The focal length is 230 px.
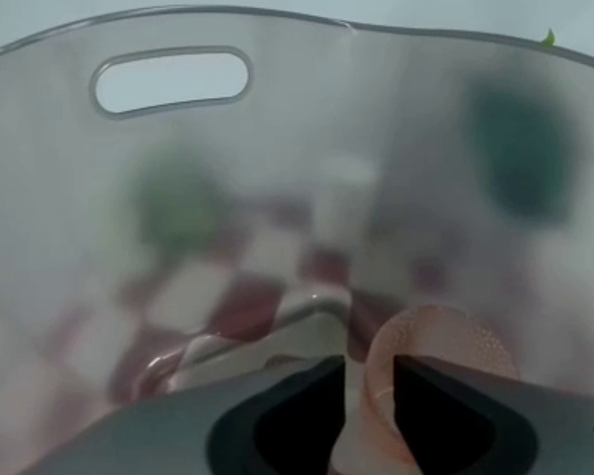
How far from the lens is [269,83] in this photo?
0.14 m

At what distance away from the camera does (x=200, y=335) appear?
0.22 meters

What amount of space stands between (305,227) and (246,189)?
0.243ft

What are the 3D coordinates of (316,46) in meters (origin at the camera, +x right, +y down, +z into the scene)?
(0.005, -0.118, 0.126)

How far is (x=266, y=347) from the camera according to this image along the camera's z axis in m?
0.22

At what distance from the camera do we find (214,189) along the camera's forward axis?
0.17 m

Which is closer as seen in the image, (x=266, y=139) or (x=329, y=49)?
(x=329, y=49)

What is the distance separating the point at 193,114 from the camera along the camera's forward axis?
0.439ft

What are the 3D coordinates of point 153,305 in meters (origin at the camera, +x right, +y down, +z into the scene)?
(-0.122, 0.054, 0.193)

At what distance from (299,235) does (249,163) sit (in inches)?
3.52

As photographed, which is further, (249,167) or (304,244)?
(304,244)

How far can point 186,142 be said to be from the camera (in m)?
0.14

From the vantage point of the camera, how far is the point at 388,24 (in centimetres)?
10.9

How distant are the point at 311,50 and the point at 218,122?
72 mm

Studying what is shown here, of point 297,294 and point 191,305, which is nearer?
point 191,305

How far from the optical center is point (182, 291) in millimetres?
201

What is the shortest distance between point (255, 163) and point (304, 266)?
0.12 m

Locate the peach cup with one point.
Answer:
(449, 342)
